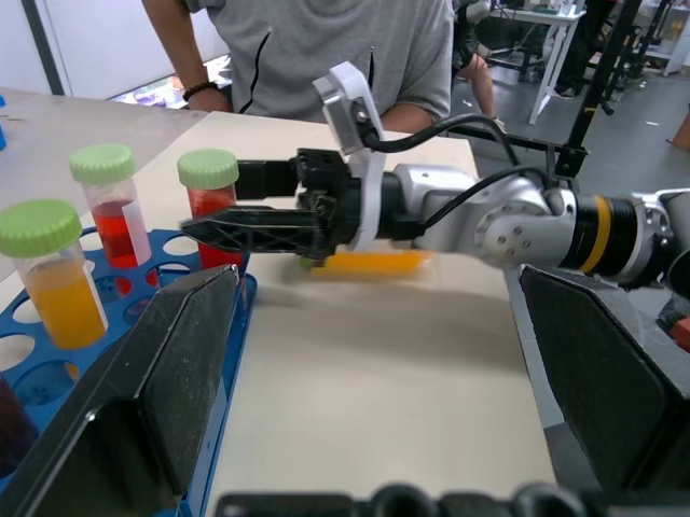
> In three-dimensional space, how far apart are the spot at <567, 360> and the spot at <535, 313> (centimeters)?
1.4cm
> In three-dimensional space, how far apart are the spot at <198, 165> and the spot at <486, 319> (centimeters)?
22.7cm
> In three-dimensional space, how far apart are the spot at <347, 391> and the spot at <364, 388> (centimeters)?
1.1cm
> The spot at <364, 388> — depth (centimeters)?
26.6cm
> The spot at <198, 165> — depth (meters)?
0.240m
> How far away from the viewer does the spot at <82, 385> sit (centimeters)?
6.0cm
